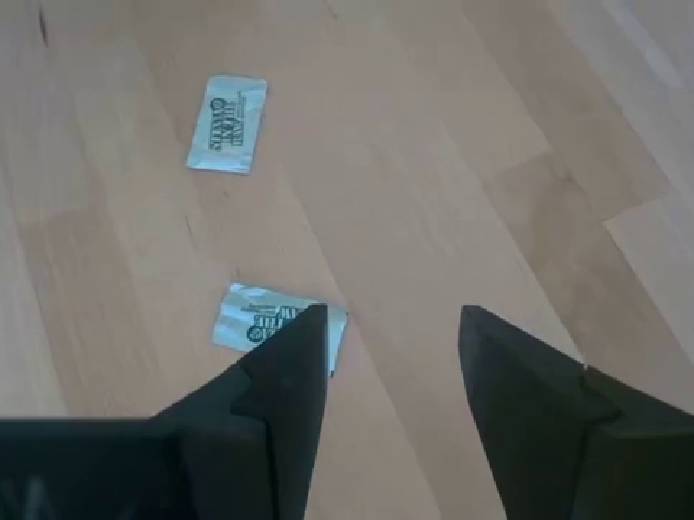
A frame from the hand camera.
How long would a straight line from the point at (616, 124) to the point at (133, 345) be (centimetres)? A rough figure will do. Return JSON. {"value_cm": 29}
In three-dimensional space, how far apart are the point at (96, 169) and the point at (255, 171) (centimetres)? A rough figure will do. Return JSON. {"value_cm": 9}
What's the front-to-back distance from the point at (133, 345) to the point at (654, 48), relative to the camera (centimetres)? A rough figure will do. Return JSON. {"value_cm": 6}
